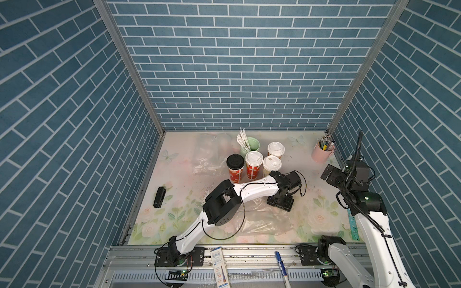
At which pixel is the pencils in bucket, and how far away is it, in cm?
(326, 143), 96.6 cm
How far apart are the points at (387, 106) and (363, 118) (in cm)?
15.3
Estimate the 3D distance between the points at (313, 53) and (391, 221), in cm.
85.1
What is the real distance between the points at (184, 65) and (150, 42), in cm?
17.3
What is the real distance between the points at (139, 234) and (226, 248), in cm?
40.4
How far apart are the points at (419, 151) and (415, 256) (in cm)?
39.6
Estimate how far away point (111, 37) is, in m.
0.785
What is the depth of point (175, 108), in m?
1.128
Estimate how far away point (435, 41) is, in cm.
60.2
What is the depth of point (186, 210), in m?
0.879
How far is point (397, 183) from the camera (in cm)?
74.5
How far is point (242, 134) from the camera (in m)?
0.956
